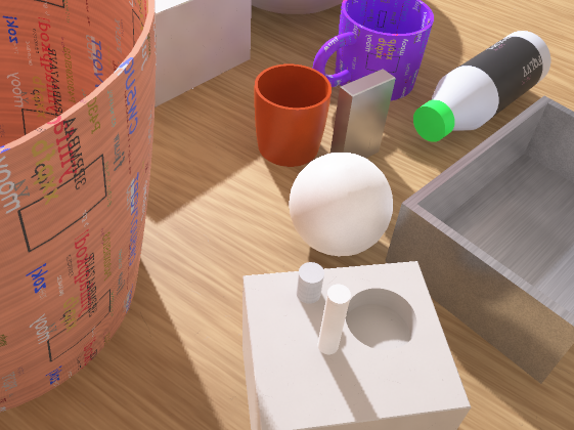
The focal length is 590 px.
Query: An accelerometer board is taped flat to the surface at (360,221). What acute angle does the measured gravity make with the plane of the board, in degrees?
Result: 27
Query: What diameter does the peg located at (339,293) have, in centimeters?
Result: 1.0
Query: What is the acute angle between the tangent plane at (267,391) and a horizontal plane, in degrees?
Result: 0
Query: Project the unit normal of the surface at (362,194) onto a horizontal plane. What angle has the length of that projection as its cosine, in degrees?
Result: 54
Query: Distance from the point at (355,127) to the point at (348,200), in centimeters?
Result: 9.5
